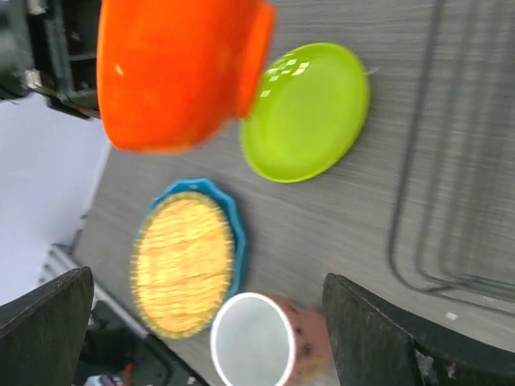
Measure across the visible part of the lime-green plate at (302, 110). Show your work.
Physical size ≈ 15.1 cm
Opposite edges: (276, 182), (339, 45)
Size in pixels = √((339 - 276)² + (182 - 45)²) = 151 px
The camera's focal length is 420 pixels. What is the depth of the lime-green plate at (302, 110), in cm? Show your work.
Distance from the camera = focal length × physical size / size in pixels = 420 × 15.1 / 151 = 42.0 cm
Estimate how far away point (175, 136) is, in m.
0.193
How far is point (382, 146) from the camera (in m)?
0.389
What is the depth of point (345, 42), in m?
0.435
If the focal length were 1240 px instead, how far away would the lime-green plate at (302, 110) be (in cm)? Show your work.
Distance from the camera = focal length × physical size / size in pixels = 1240 × 15.1 / 151 = 124.0 cm
